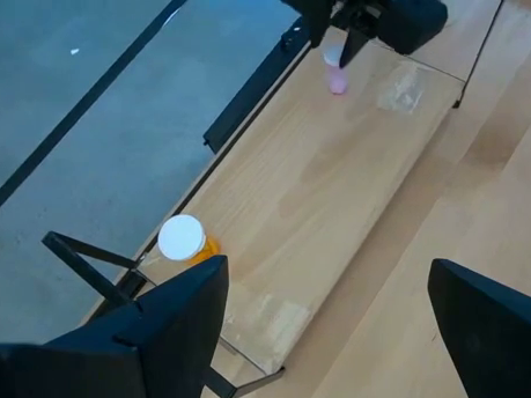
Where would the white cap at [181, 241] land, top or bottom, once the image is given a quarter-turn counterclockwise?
bottom
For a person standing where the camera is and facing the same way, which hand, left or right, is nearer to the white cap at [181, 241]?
left
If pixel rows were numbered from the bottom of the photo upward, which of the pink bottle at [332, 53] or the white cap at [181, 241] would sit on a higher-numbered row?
the pink bottle
